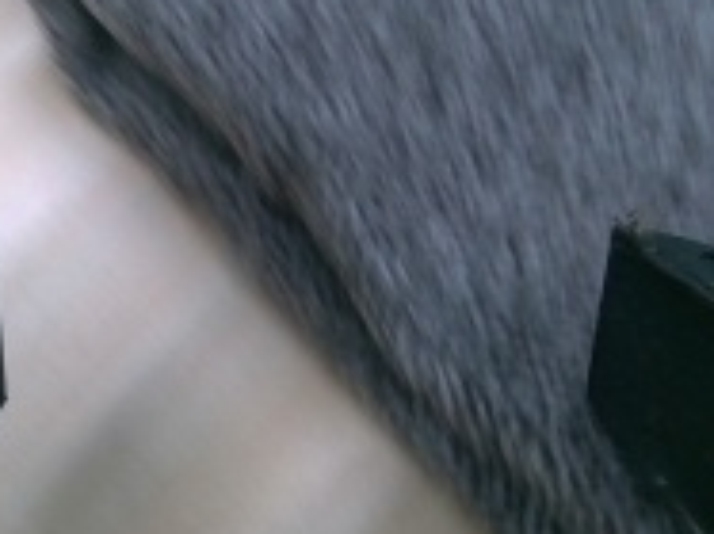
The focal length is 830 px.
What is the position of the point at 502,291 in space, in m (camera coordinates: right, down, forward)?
(0.017, 0.003, 0.102)

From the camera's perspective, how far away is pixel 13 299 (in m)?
0.123

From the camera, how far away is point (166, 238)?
0.429 ft

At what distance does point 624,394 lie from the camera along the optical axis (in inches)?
3.77

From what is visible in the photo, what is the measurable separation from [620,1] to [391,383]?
0.071 meters

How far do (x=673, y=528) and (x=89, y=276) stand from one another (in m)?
0.085

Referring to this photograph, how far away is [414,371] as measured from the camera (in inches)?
4.65

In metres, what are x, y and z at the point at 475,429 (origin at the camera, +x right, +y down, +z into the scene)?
(0.014, 0.020, 0.108)

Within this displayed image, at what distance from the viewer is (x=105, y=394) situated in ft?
0.394

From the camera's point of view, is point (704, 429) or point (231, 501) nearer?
point (704, 429)

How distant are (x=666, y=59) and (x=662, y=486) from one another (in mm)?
73

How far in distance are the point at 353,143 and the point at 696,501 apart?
0.060 m

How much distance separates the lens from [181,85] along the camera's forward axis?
0.390ft

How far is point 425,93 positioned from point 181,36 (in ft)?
0.119

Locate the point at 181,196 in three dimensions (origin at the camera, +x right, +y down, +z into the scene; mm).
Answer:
(-29, -12, 134)

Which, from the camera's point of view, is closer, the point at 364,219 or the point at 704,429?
the point at 704,429

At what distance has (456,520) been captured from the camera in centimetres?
12.3

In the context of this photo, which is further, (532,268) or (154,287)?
(154,287)

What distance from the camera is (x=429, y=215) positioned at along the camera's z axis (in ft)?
0.345

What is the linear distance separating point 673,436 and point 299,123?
2.41 inches

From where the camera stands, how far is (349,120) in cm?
11.9
